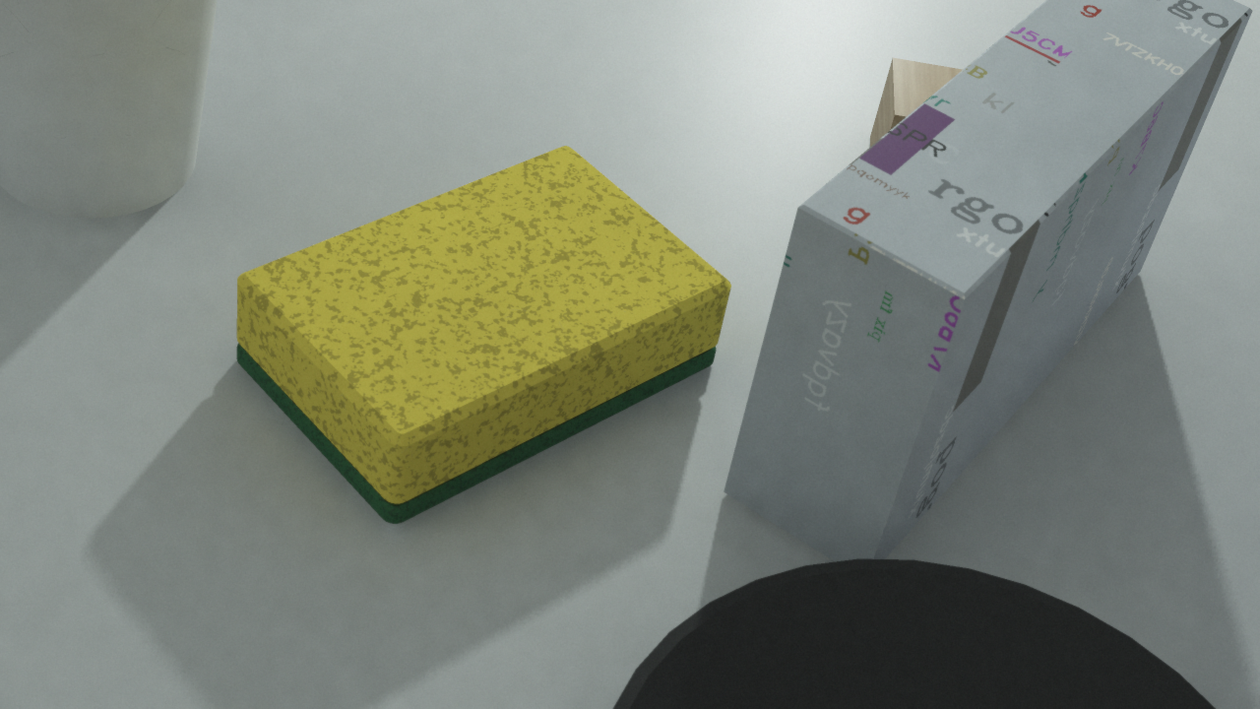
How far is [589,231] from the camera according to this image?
19.09 inches

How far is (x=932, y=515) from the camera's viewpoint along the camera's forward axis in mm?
470

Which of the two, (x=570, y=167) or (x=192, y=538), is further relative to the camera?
(x=570, y=167)

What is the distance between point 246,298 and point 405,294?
3.8 centimetres

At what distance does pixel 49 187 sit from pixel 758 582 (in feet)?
0.719

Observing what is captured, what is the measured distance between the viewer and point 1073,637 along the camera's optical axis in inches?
16.52

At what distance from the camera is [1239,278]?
0.559 m

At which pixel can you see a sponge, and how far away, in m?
(476, 328), 0.452 m

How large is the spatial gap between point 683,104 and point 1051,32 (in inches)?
5.66

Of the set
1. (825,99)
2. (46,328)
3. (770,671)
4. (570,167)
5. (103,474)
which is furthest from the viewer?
(825,99)

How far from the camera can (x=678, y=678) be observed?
396 millimetres

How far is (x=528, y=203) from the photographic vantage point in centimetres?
49.0

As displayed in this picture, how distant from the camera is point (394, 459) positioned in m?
0.427

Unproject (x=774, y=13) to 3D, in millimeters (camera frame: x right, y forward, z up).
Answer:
(48, 628, 113)

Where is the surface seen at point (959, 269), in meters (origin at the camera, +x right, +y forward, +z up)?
(0.069, 0.395, 0.018)

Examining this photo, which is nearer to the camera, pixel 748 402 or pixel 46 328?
pixel 748 402

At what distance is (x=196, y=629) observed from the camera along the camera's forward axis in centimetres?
41.2

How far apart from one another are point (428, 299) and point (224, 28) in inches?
6.52
